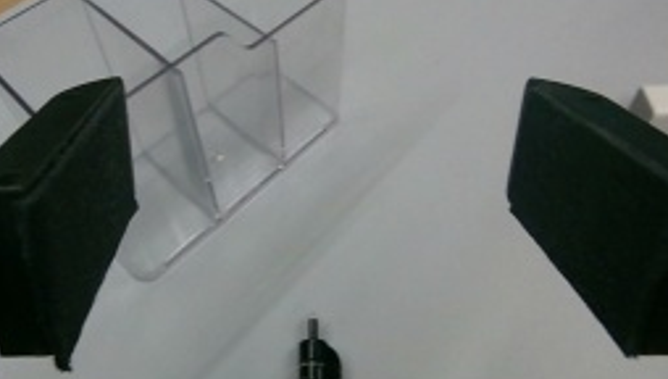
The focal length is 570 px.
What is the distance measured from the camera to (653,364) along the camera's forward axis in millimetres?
229

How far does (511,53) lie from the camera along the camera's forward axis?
31.8cm

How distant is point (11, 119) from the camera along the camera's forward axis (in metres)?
0.291

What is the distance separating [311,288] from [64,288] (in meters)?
0.170

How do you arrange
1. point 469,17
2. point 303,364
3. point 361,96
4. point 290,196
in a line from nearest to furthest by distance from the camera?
1. point 303,364
2. point 290,196
3. point 361,96
4. point 469,17

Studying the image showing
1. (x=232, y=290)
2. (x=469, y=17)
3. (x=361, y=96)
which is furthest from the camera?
(x=469, y=17)

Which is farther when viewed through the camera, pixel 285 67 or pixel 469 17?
pixel 469 17

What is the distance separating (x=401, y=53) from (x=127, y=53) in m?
0.163

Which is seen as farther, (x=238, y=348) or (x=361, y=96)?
(x=361, y=96)

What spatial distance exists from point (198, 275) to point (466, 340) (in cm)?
11.2

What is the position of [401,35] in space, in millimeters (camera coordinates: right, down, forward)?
(38, -89, 326)

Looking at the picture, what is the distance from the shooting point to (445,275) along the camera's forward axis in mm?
247

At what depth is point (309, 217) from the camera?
0.857ft

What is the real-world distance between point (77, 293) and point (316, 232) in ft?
0.583

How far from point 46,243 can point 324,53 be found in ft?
0.603

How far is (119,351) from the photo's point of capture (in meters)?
0.227

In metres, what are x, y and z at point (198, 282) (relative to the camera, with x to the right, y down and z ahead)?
(-0.058, 0.040, 0.243)

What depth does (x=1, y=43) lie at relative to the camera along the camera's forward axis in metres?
0.185

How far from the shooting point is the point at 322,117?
276 millimetres

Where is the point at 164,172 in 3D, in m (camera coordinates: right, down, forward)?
(-0.063, -0.006, 0.208)

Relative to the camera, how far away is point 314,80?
0.248 m

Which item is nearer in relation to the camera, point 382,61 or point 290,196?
point 290,196

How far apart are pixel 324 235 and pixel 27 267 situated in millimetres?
189
